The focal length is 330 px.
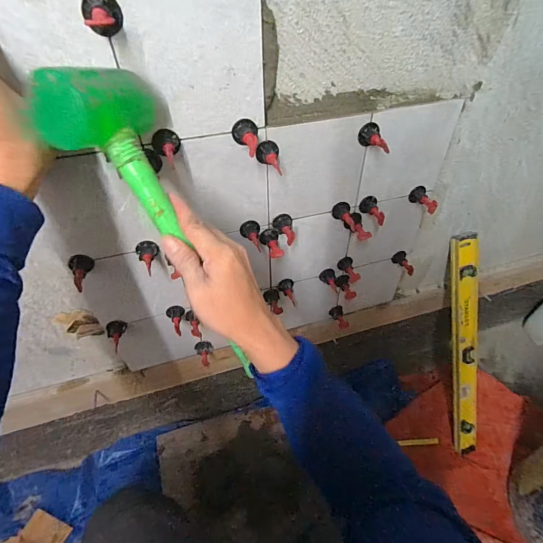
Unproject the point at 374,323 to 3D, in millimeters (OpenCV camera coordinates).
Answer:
(260, 132, 835)

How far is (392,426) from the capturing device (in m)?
0.957

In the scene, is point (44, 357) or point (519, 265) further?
point (519, 265)

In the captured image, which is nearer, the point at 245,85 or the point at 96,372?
the point at 245,85

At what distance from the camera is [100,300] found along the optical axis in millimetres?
534

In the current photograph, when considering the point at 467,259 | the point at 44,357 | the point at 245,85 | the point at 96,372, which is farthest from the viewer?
the point at 467,259

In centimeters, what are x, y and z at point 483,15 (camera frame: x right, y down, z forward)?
(27.0, -32.8, 42.3)

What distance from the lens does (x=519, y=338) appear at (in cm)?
119.1

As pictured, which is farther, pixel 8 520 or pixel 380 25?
pixel 8 520

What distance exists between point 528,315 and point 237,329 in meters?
1.273

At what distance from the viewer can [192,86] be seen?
0.360 m

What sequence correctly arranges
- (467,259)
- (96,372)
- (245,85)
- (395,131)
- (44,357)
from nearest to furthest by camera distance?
(245,85) → (395,131) → (44,357) → (96,372) → (467,259)

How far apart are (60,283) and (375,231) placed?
0.530 m

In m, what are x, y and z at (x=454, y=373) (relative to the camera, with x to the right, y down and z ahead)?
(0.471, 0.263, 0.852)

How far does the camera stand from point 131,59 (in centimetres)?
32.8

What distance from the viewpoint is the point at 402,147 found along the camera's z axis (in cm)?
50.2

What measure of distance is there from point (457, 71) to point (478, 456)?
958 millimetres

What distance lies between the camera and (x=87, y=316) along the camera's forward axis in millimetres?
557

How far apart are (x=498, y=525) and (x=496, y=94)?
96.2 centimetres

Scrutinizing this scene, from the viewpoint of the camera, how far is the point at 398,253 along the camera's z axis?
684 millimetres

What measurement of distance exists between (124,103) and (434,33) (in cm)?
39.2

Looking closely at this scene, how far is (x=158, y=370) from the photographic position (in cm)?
69.8

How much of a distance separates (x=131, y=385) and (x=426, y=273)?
71.6 centimetres
